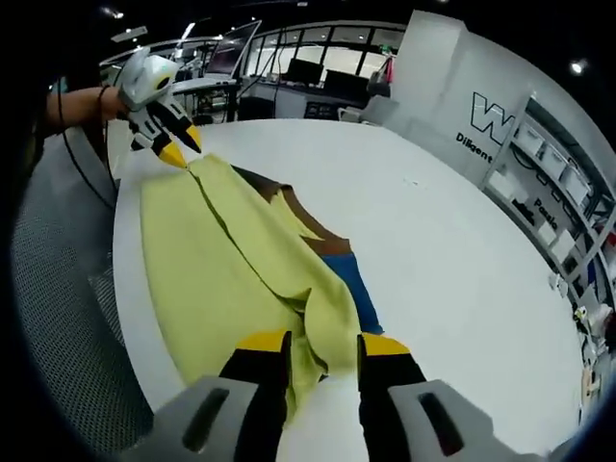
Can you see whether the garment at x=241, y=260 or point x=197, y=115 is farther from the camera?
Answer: point x=197, y=115
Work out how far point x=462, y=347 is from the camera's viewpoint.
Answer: 16.7 cm
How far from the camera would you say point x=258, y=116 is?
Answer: 212.1 cm
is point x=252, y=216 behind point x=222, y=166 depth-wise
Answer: no
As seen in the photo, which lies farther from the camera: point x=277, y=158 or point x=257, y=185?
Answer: point x=277, y=158
